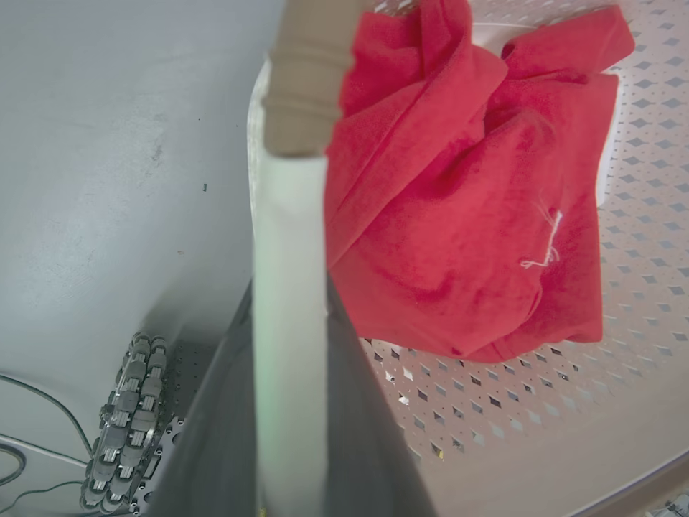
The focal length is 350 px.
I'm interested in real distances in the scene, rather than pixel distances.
the spot at pixel (228, 250) to the spot at pixel (97, 21) dist ... 30.7 cm
distance from camera to the spot at pixel (153, 183) ... 41.3 cm
camera range to the spot at pixel (167, 138) ... 39.8 cm
